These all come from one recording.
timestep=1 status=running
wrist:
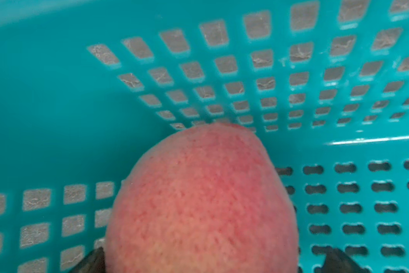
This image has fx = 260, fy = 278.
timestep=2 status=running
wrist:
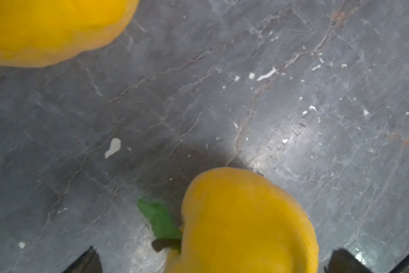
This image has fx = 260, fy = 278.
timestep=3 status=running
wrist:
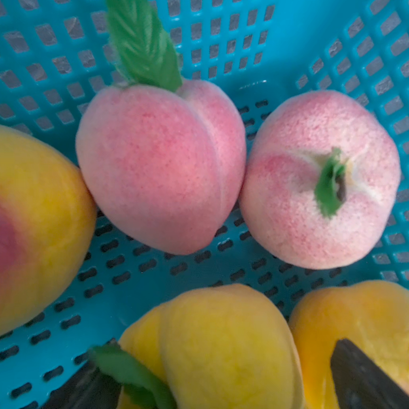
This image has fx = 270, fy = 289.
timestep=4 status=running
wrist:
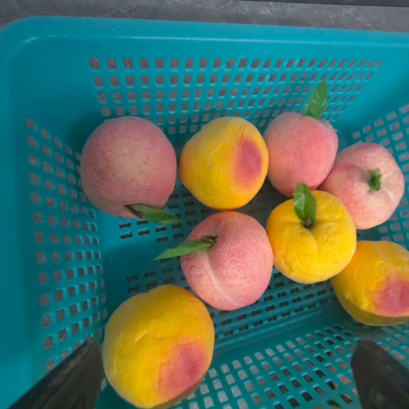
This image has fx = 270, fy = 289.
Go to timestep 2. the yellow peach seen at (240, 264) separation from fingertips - 0.4 inches
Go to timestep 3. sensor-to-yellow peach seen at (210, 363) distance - 3.3 inches
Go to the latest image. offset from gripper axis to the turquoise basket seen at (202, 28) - left by 0.6 inches, up by 4.1 inches
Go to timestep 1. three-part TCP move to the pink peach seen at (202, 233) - left by 0.1 inches, up by 1.1 inches, back by 0.5 inches
